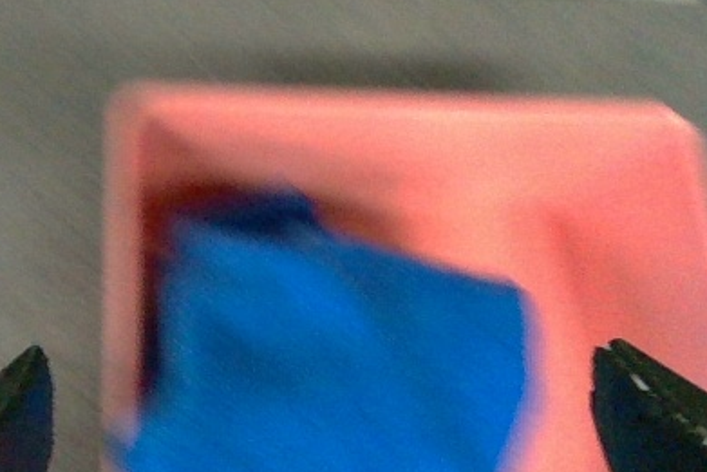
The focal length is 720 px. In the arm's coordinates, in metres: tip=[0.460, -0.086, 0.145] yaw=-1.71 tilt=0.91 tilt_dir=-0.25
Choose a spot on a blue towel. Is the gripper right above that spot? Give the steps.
Blue towel: at (339, 429)
Going straight down, the gripper lands at: (206, 433)
Error right in the image ≈ 0.046 m
Error up in the image ≈ 0.003 m
Image right, in the arm's axes = (cos(yaw), sin(yaw)) = (cos(-1.71), sin(-1.71)) = (-0.139, -0.990)
Image up, in the arm's axes = (-sin(yaw), cos(yaw)) = (0.990, -0.139)
Move = error right × image right + error up × image up = 0.046 × (-0.139, -0.990) + 0.003 × (0.990, -0.139) = (-0.003, -0.046) m
Target = tip + move = (0.460, -0.086) + (-0.003, -0.046) = (0.457, -0.132) m
Distance to move = √((-0.003)² + (-0.046)²) = 0.046 m
Lined up (within 0.02 m)? 0.046 ≥ 0.02, so no
